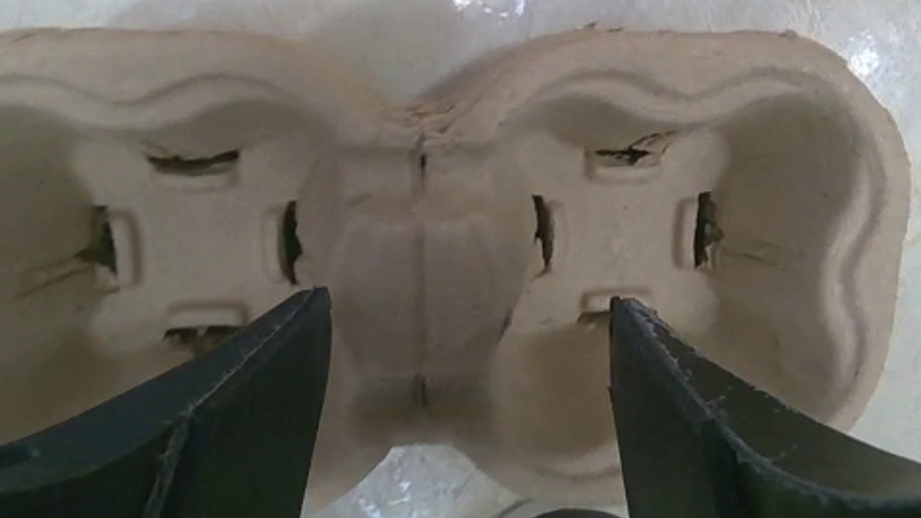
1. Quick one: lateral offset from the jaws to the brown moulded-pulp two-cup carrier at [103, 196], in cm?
Left by 9.1 cm
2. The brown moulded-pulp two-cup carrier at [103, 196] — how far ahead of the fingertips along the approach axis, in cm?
Around 3.9 cm
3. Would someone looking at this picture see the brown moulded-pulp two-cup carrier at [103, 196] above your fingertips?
Yes
